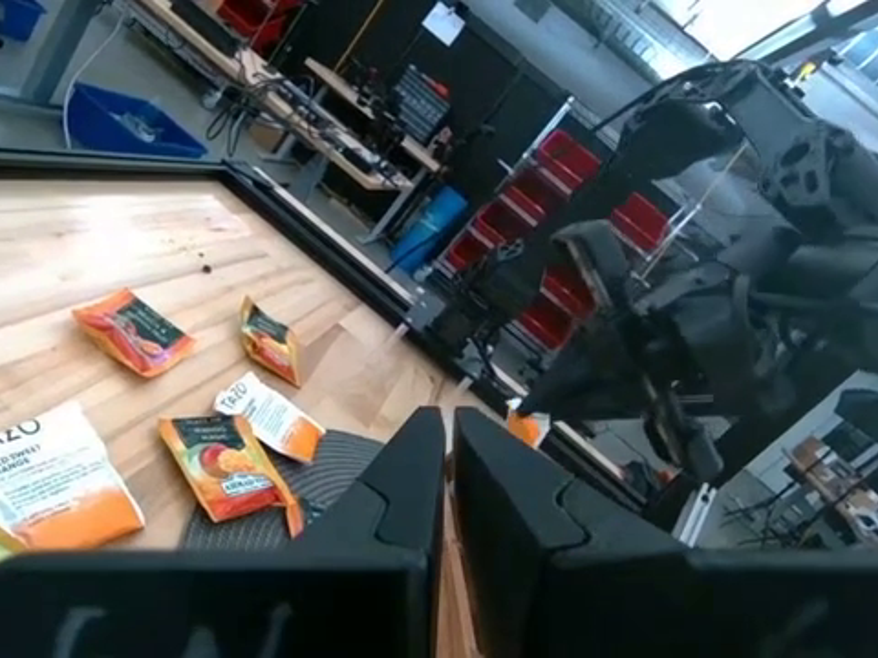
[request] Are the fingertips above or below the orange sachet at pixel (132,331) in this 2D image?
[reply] In the 2D image, the fingertips are below the orange sachet at pixel (132,331).
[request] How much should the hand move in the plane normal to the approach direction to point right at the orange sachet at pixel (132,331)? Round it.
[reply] The in-plane displacement from the gripper axis to the orange sachet at pixel (132,331) amounts to 19 centimetres left and 8 centimetres down.
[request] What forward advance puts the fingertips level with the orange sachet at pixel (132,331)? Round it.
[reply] Estimated 28 centimetres.
